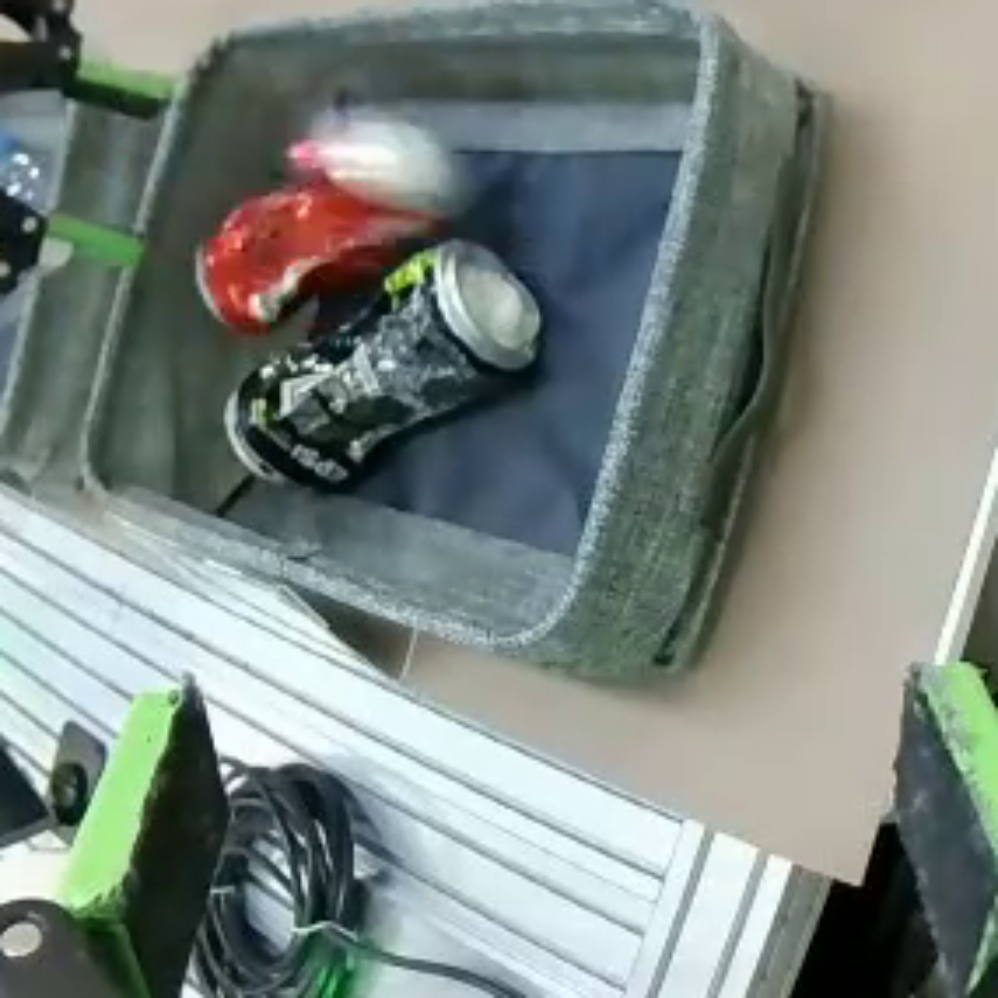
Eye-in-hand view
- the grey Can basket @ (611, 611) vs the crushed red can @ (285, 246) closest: the grey Can basket
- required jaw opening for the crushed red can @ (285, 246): 4.8cm
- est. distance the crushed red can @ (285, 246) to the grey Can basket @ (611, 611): 22.5cm
